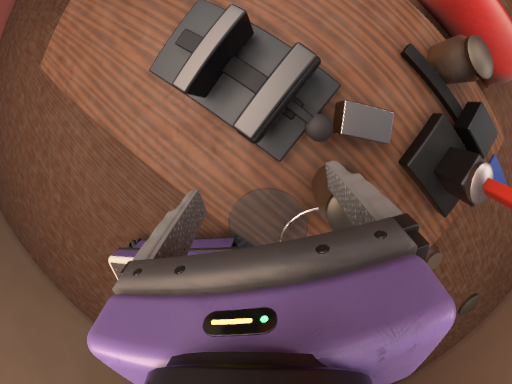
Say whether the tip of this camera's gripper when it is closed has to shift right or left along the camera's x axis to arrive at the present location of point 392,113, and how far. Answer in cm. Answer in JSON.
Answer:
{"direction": "right", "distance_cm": 21.2}

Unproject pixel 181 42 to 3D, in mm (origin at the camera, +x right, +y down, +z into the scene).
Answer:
(-134, -268, 311)

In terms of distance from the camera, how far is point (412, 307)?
0.036 metres

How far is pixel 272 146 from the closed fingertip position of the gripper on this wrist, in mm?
203

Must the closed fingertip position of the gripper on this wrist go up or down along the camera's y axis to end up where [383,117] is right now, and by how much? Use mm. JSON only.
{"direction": "up", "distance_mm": 115}

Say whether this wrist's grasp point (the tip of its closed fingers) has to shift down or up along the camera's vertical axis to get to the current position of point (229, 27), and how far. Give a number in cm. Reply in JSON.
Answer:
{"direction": "up", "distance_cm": 22.0}

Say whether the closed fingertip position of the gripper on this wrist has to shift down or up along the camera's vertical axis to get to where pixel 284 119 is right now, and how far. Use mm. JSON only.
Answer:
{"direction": "up", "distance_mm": 121}

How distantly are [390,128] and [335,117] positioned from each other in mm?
96

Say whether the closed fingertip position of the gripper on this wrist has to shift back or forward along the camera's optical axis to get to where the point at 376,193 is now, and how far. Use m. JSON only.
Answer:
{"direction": "back", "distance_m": 0.078}

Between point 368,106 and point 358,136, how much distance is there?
2.02 inches

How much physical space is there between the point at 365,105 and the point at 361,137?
0.169 feet

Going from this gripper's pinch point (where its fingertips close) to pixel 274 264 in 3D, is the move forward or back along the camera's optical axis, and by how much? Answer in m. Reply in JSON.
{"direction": "back", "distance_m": 0.120}

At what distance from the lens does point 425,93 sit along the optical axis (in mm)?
310

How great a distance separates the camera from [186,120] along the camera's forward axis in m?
0.387

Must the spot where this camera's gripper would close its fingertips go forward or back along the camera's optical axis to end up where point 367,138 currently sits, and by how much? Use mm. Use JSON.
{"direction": "forward", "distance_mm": 119}

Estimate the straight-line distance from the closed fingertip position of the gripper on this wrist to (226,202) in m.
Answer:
0.257

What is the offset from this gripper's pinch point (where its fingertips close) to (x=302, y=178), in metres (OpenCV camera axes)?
(0.080, -0.022, 0.213)

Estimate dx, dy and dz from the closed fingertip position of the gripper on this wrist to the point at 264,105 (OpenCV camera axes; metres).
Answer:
(0.005, -0.109, 0.081)

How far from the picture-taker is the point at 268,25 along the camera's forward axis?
0.312m

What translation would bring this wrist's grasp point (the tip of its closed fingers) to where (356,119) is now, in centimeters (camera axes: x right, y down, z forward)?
(14.8, -10.8, 11.2)
